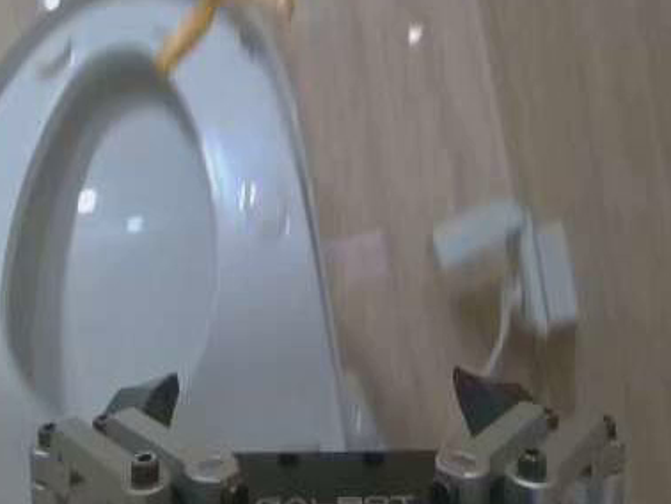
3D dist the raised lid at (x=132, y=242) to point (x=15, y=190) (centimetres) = 11.4
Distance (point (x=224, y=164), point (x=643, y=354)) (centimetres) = 41.7
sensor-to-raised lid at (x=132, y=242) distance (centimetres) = 53.3
